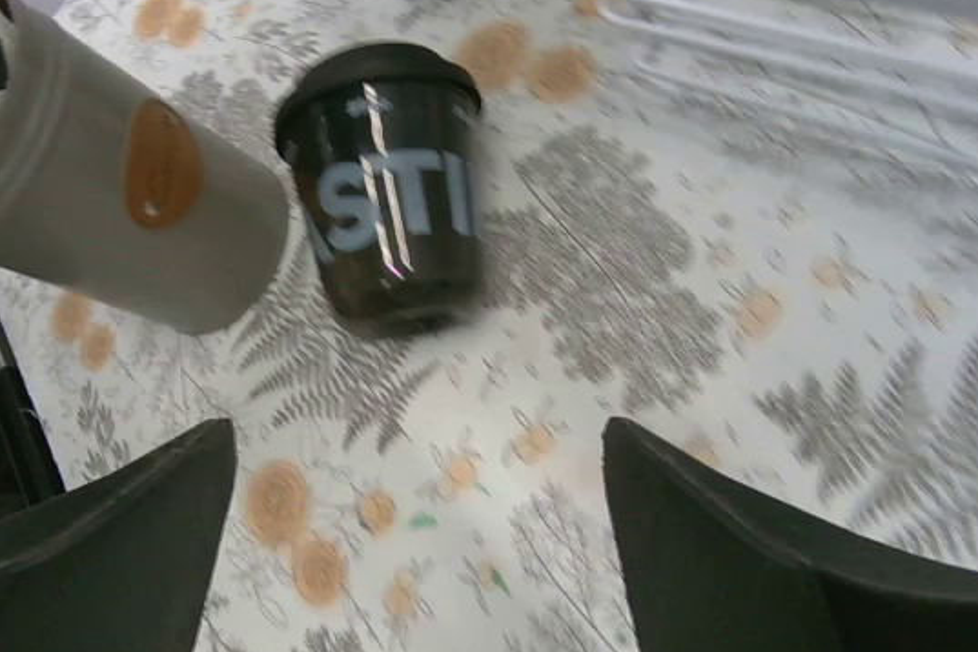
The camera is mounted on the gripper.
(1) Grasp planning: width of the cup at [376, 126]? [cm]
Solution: About 7.1 centimetres across.
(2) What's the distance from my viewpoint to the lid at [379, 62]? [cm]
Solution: It's 27.4 centimetres away.
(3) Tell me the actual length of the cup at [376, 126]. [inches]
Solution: 4.4 inches, roughly.
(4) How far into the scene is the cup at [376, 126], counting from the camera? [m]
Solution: The cup at [376, 126] sits about 0.271 metres away.
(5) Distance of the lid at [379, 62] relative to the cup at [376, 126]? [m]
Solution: ~0.026 metres
